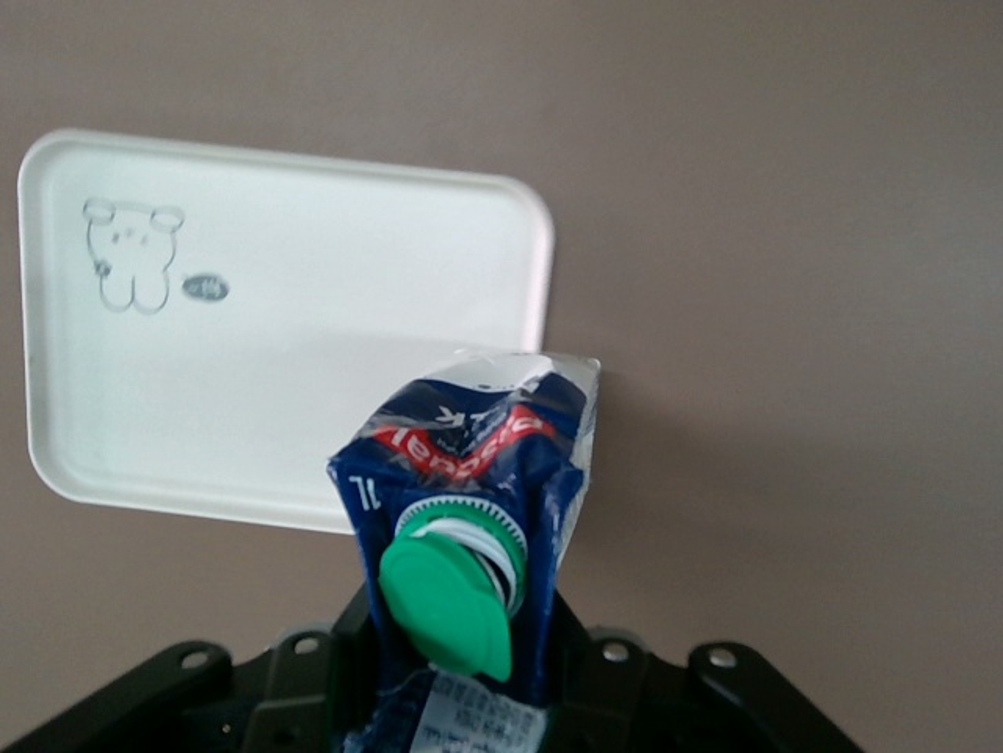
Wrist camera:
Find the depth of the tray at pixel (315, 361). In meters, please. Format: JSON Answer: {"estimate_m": 0.359}
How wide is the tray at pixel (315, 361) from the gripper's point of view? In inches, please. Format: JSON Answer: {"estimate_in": 10.1}
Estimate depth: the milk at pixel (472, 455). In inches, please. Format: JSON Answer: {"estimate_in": 5.6}
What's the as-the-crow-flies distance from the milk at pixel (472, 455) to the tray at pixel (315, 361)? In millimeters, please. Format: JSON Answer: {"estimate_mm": 243}
